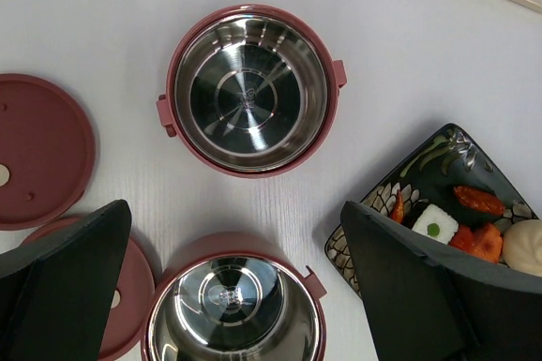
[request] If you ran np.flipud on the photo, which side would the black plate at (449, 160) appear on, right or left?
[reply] right
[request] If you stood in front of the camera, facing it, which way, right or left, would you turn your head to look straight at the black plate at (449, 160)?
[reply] left
